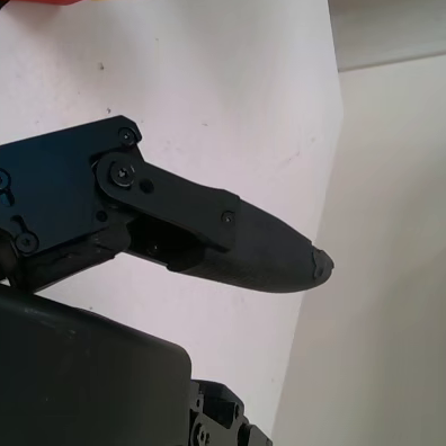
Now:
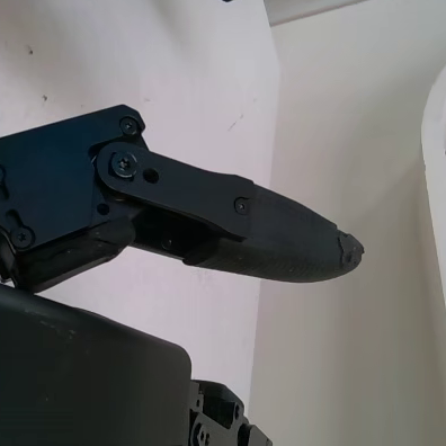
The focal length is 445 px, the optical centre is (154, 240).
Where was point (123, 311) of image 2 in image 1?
[152, 324]
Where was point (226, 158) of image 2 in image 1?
[277, 192]
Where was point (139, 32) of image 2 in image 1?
[206, 61]
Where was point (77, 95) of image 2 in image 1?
[139, 112]
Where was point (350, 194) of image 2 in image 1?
[403, 247]
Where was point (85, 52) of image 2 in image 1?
[152, 73]
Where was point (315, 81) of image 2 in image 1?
[381, 129]
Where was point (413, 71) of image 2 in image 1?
out of view
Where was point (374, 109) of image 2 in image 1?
[439, 164]
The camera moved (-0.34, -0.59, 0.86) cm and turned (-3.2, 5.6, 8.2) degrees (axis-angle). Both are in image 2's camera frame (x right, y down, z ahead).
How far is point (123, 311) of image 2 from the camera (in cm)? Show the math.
Match in image 1: (152, 324)
Lens distortion: small
With the camera's turn undone = (152, 324) rotated by (3.2, -5.6, -8.2) degrees = (119, 301)
Disparity in y = 301 − 311 = -10 px
Pixels from centre = 301 − 240 = 61 px
Depth = (focal length × move down − pixels from centre × move ahead) / disparity = (445 × (-0.59) − 61 × 0.86) / (-10) = (-262.55 − 52.46) / (-10) = -315.01 / (-10) = 31.5 cm
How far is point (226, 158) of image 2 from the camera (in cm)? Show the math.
Match in image 1: (277, 192)
Lens distortion: small
With the camera's turn undone = (277, 192) rotated by (3.2, -5.6, -8.2) degrees = (223, 154)
Disparity in y = 154 − 158 = -4 px, too small to triangulate
Estimated depth ≈ 57.5 cm
